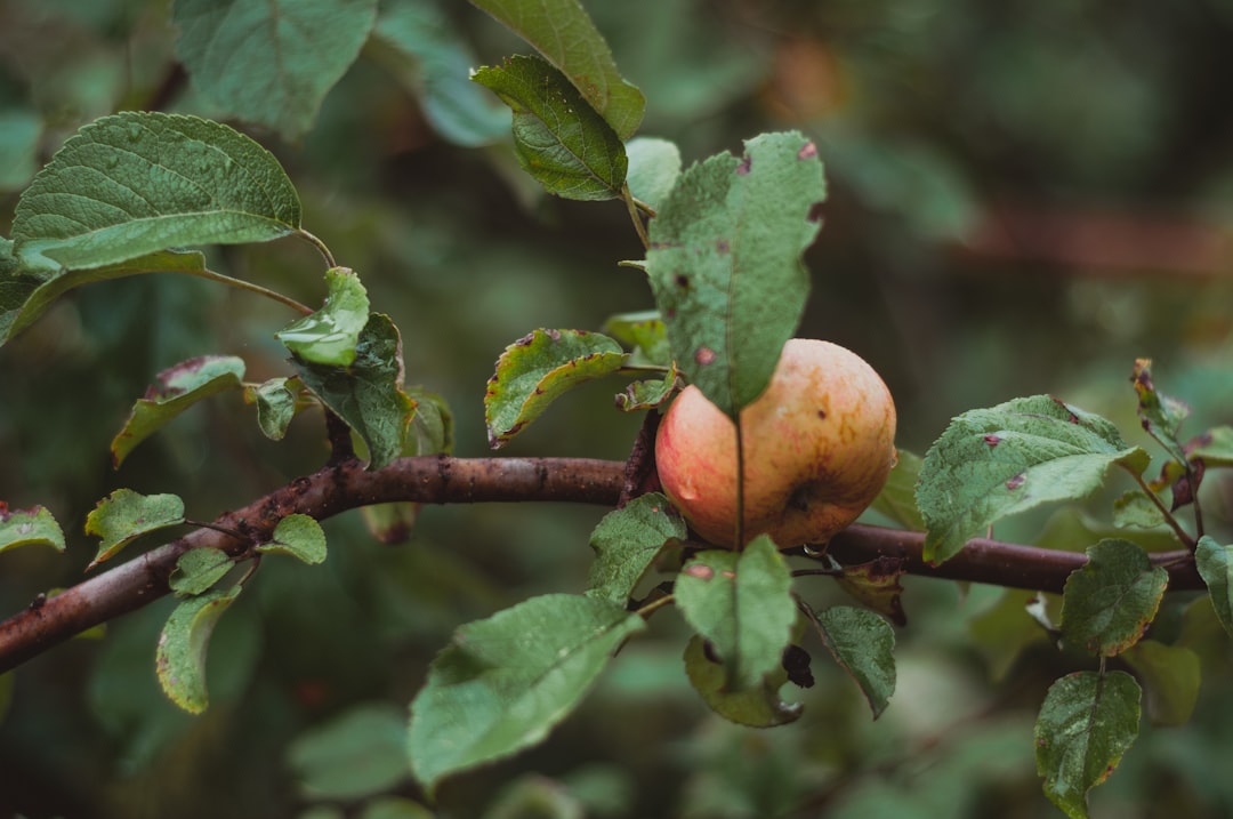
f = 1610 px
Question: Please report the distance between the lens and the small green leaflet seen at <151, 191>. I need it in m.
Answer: 0.410 m

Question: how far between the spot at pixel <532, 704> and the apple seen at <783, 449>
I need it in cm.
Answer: 8.9 cm

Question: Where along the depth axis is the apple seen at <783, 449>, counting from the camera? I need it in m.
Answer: 0.390 m

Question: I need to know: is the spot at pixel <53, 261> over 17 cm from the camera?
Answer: yes

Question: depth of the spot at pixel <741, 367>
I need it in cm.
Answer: 36.4 cm

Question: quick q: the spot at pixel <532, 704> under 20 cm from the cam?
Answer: no

